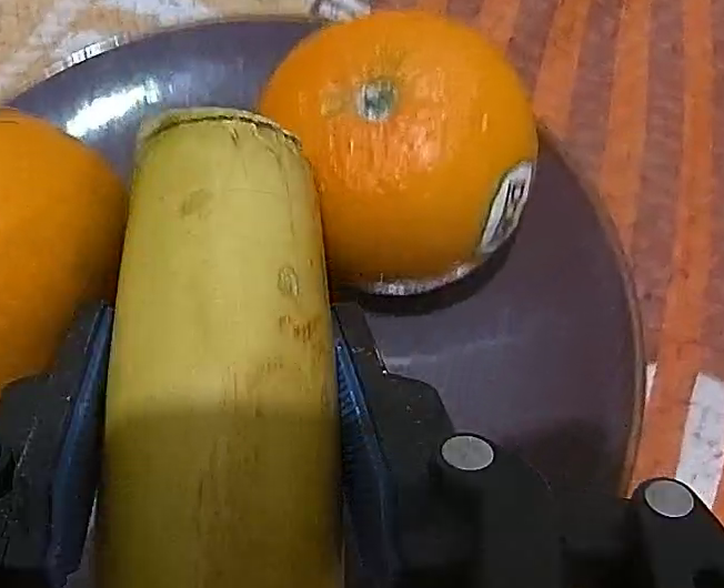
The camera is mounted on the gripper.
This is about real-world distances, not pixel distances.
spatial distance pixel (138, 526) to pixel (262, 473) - 1.7 cm
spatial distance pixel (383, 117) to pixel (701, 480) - 11.0 cm
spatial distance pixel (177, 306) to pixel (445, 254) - 6.0 cm
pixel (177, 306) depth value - 9.4 cm
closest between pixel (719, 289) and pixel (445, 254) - pixel (445, 254)
